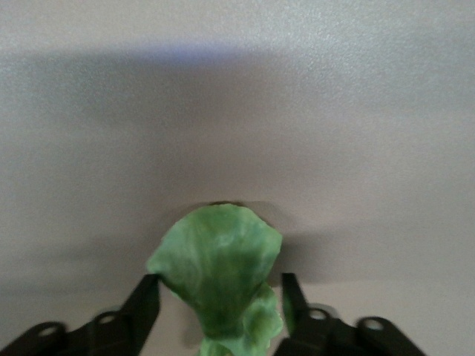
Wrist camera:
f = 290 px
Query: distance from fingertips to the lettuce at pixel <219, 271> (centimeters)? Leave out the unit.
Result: 3.9
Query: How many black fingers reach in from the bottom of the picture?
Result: Two black fingers.
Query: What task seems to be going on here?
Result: A gripper seems to be picking up or putting down a green leafy item.
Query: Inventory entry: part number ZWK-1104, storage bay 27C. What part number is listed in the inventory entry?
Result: The part number listed is ZWK-1104.
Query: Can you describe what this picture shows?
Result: A green, lettuce-like leafy item sits between black gripper fingers in front of a plain, greyish-beige surface with soft shadows.
